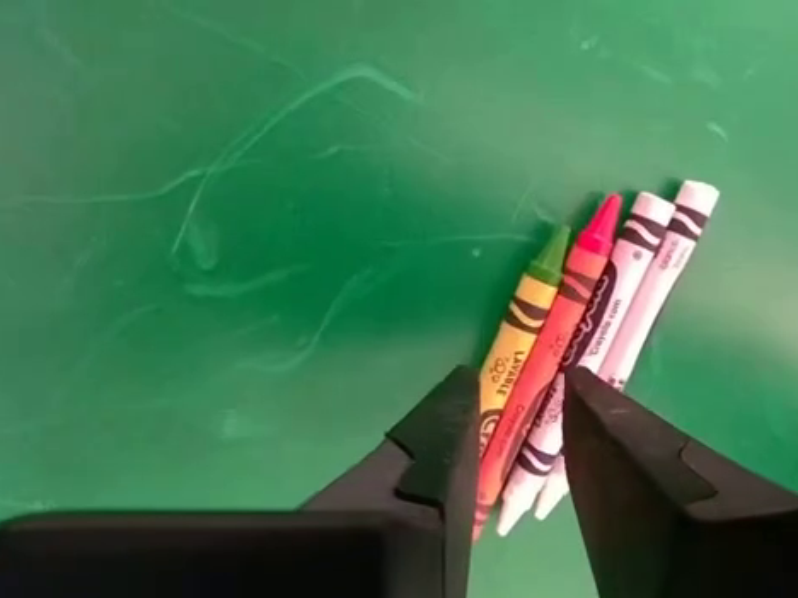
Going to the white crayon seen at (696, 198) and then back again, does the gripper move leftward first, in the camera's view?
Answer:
no
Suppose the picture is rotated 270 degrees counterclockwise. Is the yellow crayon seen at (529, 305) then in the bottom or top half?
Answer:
bottom
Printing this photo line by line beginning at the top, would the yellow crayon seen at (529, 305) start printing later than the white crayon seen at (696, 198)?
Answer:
yes
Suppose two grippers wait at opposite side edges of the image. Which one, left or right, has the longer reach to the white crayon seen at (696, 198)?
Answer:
left
